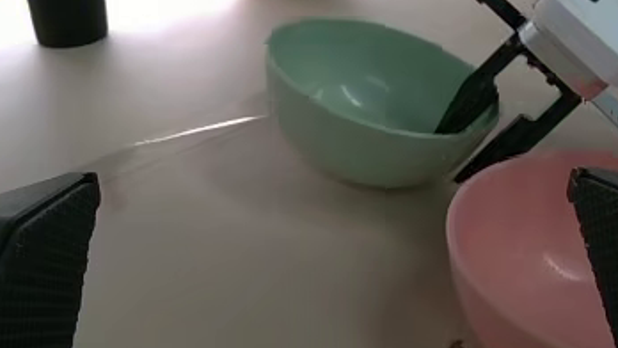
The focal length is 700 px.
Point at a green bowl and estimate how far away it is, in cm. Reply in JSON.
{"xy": [361, 89], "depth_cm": 42.8}
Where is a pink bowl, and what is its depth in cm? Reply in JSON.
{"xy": [510, 320], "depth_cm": 22.1}
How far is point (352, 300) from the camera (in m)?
0.303
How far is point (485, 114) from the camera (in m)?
0.356
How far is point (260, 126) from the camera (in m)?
0.442
